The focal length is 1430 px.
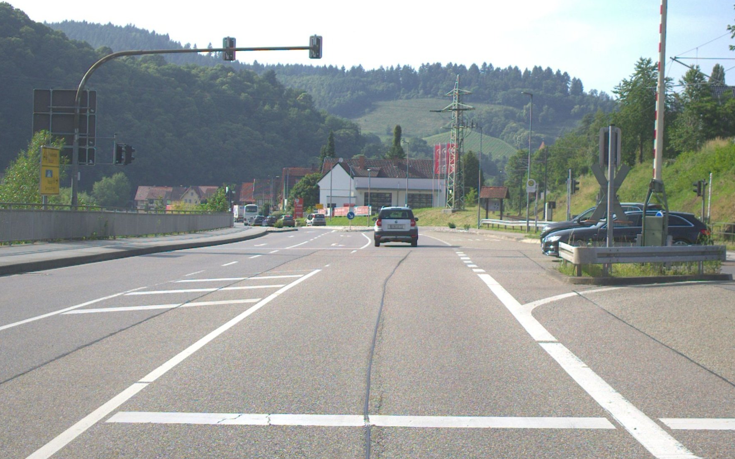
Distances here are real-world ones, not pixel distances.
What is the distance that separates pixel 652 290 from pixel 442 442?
659 inches

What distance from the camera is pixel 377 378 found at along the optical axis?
40.1 feet

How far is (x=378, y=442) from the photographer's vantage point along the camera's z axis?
9051mm

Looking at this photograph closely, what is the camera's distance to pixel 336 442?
29.6ft

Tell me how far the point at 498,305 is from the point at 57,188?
85.9ft

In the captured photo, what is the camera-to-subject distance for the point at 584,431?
31.3 feet

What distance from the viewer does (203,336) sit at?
15773mm

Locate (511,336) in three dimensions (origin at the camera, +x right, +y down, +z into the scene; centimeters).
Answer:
(164, 121, 1632)

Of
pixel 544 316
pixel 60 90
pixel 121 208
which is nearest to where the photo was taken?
pixel 544 316

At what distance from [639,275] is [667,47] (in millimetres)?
4985

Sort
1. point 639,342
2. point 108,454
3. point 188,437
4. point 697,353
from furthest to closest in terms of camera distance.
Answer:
point 639,342
point 697,353
point 188,437
point 108,454

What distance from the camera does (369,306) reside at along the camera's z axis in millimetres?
20637

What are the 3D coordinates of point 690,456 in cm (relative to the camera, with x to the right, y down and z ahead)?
(195, 136, 866)

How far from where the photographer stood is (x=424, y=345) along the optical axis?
1520 centimetres

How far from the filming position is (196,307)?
2030cm

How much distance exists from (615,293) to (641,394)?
12885mm

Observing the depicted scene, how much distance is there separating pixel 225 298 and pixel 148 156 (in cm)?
2762

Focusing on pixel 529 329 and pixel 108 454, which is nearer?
pixel 108 454

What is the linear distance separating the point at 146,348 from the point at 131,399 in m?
3.73

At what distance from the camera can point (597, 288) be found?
2544 centimetres

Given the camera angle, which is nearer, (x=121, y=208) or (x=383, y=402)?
(x=383, y=402)

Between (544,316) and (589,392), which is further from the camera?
(544,316)

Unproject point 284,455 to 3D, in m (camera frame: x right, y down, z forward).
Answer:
(-0.49, 1.33, 8.50)
